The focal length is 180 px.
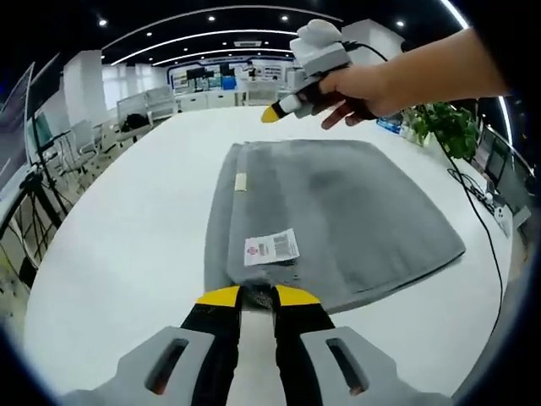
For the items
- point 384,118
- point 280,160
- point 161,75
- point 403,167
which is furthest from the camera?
point 161,75

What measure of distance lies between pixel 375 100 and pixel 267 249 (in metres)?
0.200

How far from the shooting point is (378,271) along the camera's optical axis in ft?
0.480

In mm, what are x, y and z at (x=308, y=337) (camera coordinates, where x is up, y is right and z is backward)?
(-53, 18, -57)

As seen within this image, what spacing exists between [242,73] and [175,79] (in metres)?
4.026

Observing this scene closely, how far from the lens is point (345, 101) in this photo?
20.2 centimetres

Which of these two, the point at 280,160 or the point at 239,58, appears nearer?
the point at 280,160

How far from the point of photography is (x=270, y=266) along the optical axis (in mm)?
152

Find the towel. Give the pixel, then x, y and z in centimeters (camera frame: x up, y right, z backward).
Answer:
[338, 211], at (-0.6, 9.2, -21.5)

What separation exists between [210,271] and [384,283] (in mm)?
165

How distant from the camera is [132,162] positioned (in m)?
0.332

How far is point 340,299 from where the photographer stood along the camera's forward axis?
0.129m

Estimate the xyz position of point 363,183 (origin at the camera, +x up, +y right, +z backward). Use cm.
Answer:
(3.9, 16.6, -27.1)

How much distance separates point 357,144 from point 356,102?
29.7 cm

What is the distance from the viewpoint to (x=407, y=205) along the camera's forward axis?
0.761 ft

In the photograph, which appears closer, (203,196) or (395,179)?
(203,196)

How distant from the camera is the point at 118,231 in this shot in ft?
0.572

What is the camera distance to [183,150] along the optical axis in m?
0.366
